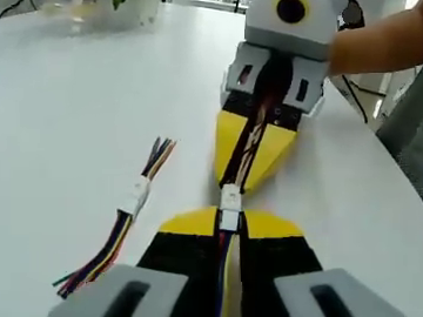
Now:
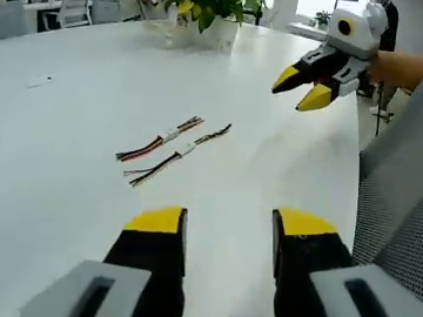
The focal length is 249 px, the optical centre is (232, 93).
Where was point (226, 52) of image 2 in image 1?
[149, 30]
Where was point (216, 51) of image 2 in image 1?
[137, 30]
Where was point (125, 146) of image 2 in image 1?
[61, 257]
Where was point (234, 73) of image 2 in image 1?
[172, 56]
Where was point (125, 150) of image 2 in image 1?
[67, 271]
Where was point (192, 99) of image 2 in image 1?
[135, 107]
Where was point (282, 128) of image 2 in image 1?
hidden
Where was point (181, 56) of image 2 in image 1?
[95, 43]
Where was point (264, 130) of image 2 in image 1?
hidden
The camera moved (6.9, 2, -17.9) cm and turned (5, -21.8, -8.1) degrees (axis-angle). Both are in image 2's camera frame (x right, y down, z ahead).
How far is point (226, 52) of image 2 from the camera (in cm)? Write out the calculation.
In image 1: (149, 30)
Lens distortion: too large to triangulate
Estimated depth ≈ 86.6 cm
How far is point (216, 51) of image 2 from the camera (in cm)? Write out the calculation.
In image 1: (137, 30)
Lens distortion: too large to triangulate
Estimated depth ≈ 86.2 cm
